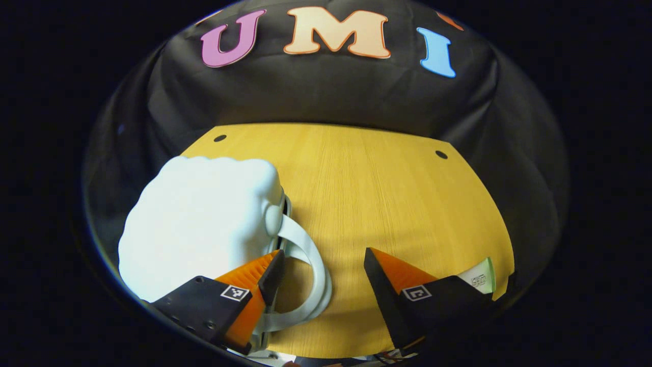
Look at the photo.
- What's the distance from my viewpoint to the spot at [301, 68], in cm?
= 42.1
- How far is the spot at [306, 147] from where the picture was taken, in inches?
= 19.1
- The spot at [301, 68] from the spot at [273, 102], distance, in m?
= 0.190
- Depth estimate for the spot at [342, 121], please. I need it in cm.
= 59.4
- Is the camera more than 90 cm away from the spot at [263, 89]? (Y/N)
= N
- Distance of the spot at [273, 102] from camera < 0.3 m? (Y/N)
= N
